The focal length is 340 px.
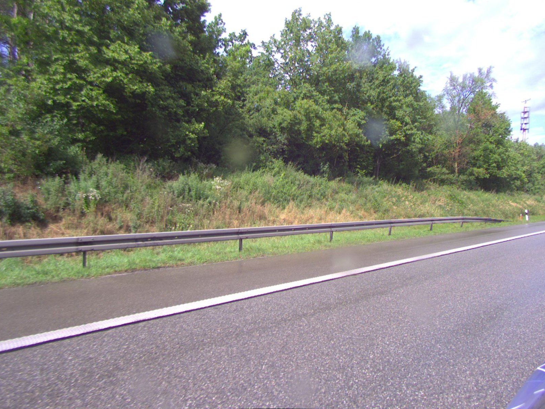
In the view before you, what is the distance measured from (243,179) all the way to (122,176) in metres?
5.63

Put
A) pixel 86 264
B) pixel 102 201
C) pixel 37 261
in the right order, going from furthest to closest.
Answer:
pixel 102 201
pixel 37 261
pixel 86 264

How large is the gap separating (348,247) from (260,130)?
37.6ft

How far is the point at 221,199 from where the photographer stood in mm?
14379

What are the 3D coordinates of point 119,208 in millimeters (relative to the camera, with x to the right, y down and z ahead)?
(-5113, 131, 11388)

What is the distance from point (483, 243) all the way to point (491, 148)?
3630cm

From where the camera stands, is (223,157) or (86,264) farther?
(223,157)

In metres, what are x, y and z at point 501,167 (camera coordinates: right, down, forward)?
(30.78, -4.82, 45.01)

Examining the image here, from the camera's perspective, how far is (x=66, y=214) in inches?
397

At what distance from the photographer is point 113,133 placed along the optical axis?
45.8 ft

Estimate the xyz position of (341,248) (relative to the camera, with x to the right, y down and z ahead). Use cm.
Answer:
(225, 137, 1107)

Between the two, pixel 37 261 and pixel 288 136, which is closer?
pixel 37 261

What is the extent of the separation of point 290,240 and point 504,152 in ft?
134

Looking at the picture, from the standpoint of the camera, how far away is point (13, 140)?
33.5 feet

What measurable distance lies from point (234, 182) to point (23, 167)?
7854 millimetres

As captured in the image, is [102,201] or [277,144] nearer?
[102,201]

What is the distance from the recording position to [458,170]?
3737 centimetres

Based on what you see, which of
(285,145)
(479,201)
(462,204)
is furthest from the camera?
(479,201)

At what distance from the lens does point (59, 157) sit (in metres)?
11.9

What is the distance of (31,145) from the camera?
11.0m

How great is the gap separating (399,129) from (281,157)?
30.1ft

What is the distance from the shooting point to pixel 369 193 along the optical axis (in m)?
21.5

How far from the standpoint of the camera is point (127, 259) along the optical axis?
8084 mm
